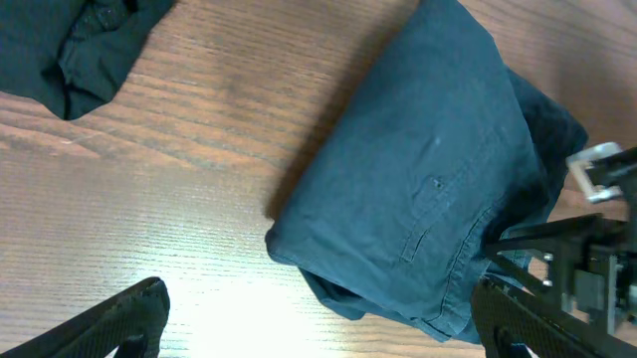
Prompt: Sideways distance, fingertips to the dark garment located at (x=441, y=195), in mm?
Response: right by 108 millimeters

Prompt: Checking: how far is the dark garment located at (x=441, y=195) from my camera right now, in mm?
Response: around 288 millimeters

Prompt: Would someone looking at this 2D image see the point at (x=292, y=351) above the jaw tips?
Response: no

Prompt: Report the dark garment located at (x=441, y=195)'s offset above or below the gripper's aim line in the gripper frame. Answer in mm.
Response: down by 68 millimeters

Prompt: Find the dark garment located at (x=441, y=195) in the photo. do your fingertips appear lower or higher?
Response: lower

